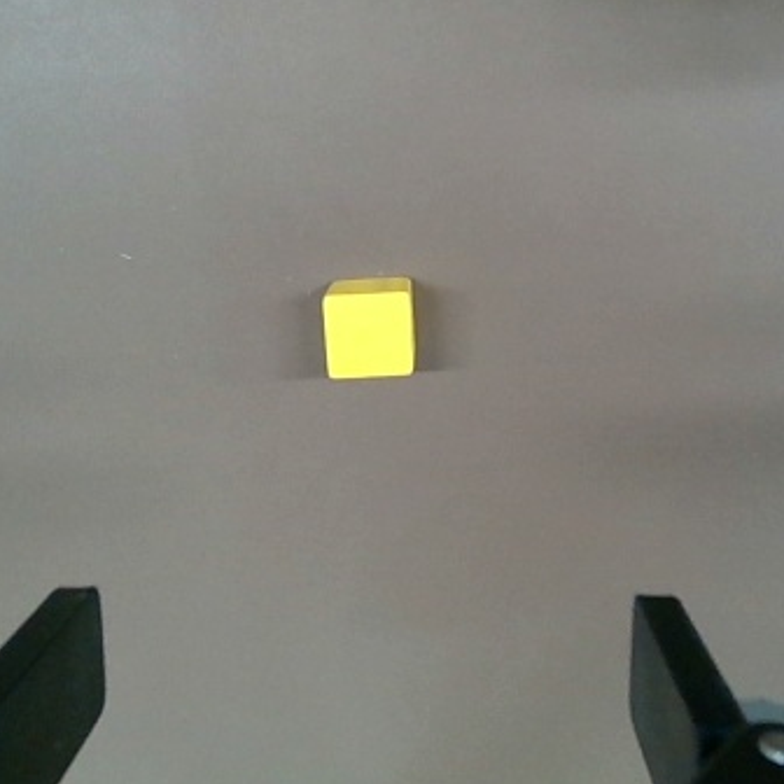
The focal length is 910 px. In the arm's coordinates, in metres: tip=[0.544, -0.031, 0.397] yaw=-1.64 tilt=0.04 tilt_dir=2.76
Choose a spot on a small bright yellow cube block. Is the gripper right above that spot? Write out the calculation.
Small bright yellow cube block: at (369, 309)
Going straight down, the gripper lands at: (419, 284)
Offset right in the image ~ -0.027 m
Offset up in the image ~ -0.006 m
Image right, in the arm's axes = (cos(yaw), sin(yaw)) = (cos(-1.64), sin(-1.64)) = (-0.069, -0.998)
Image up, in the arm's axes = (-sin(yaw), cos(yaw)) = (0.998, -0.069)
Move = offset right * image right + offset up * image up = -0.027 * (-0.069, -0.998) + (-0.006) * (0.998, -0.069) = (-0.004, 0.027) m
Goal = tip + move = (0.544, -0.031) + (-0.004, 0.027) = (0.540, -0.004) m
Length of the move = sqrt((-0.004)**2 + 0.027**2) = 0.027 m
Lined up (within 0.02 m)? 0.027 >= 0.02, so no
